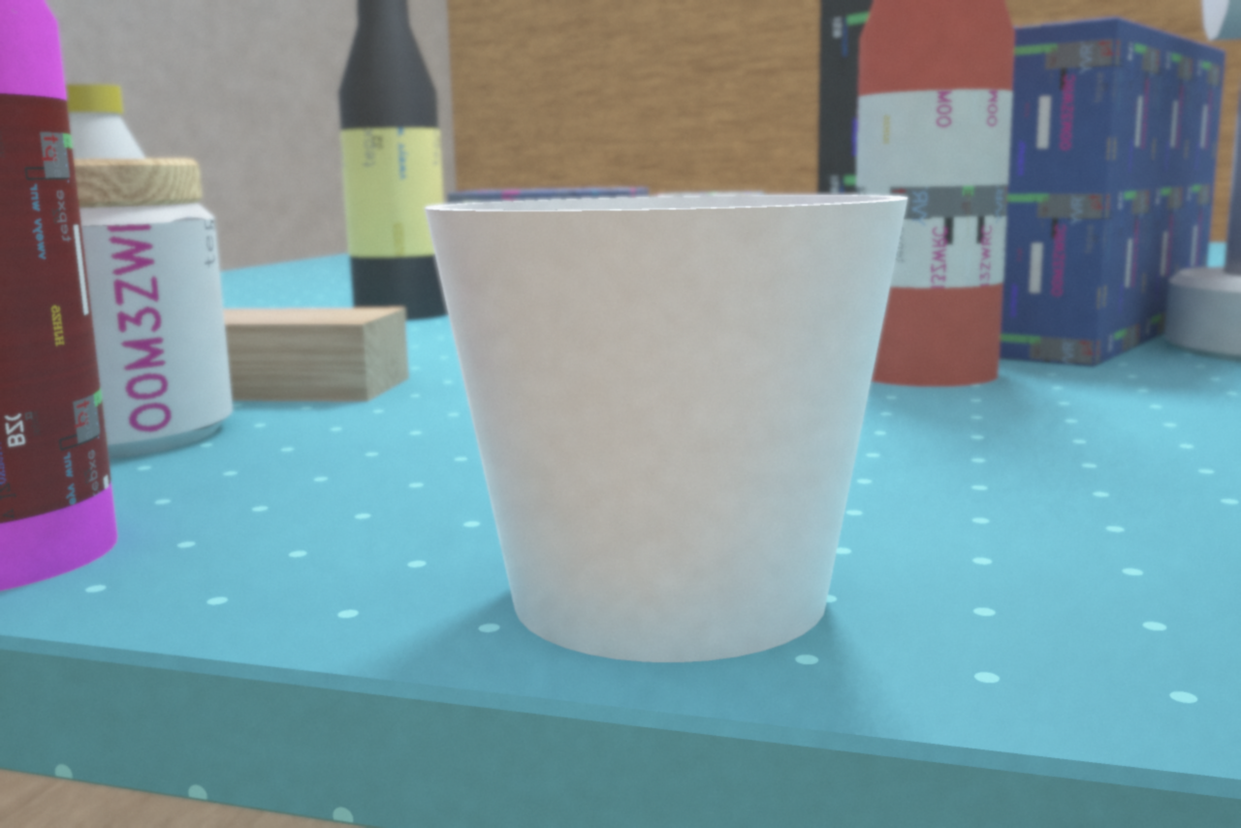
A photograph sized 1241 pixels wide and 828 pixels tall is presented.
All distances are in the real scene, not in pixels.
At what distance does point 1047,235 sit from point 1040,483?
215 millimetres

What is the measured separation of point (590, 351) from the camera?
0.615 feet

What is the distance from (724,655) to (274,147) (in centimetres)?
417.3

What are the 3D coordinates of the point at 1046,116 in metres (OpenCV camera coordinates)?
(0.182, -0.127, 0.488)

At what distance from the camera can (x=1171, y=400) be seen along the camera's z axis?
42.3 cm

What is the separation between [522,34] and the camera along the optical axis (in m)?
4.339

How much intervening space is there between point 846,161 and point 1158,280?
18.3cm

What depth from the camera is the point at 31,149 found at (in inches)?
9.69

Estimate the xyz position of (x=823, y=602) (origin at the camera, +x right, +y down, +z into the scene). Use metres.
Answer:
(0.040, 0.037, 0.225)

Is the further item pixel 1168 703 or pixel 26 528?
pixel 26 528

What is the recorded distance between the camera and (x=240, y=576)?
257mm

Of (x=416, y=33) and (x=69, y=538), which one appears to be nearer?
(x=69, y=538)

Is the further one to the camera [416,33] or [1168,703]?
[416,33]

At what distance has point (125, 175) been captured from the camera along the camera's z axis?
355 millimetres

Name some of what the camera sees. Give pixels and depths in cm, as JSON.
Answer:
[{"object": "box", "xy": [1104, 184], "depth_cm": 47.9}]

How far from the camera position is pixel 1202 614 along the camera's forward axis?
0.224 metres

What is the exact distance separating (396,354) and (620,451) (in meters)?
0.309

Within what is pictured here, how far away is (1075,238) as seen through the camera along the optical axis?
49.0cm
